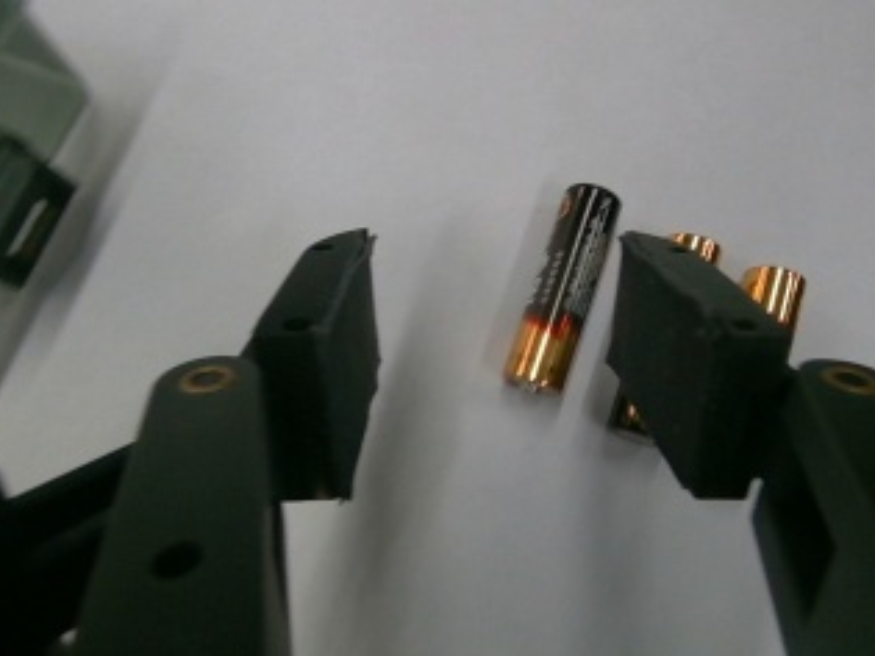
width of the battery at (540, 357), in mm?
13 mm
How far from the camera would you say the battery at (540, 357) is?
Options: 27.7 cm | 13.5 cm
13.5 cm
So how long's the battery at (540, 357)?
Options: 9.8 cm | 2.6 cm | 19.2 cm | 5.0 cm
5.0 cm
